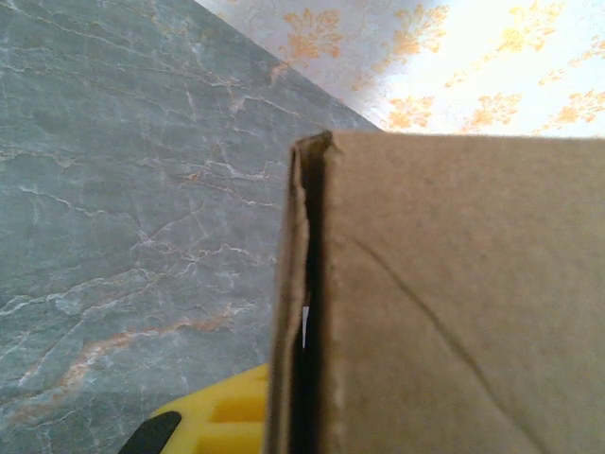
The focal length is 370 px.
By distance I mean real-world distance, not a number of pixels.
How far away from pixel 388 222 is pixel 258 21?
1.023 ft

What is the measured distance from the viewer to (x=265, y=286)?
232mm

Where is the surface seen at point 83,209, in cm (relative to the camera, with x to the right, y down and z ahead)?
(-10.3, -0.9, 17.8)

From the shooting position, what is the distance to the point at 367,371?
0.159ft

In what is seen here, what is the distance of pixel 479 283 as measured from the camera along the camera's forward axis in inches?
2.03

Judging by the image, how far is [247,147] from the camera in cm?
26.9

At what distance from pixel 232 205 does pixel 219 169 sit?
0.026 meters

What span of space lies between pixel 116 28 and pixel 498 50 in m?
0.321

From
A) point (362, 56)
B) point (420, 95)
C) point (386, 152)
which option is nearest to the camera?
point (386, 152)

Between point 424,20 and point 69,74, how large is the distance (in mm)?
275

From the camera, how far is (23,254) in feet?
0.510

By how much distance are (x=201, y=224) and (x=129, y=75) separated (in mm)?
103

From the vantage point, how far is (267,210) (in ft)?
0.848

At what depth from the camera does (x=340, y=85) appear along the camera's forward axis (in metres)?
0.371

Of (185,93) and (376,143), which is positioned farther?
(185,93)

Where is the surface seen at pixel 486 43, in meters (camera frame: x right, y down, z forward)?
(0.171, -0.167, 0.334)

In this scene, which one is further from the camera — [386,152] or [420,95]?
[420,95]

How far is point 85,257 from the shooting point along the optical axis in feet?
0.560

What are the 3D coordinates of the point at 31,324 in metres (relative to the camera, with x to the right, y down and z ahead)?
(-0.107, 0.039, 0.148)

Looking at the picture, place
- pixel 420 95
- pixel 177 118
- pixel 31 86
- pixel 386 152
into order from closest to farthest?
pixel 386 152, pixel 31 86, pixel 177 118, pixel 420 95

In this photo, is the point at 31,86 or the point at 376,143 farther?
the point at 31,86

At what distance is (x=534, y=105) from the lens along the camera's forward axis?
1.310ft

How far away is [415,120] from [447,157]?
38.6 centimetres
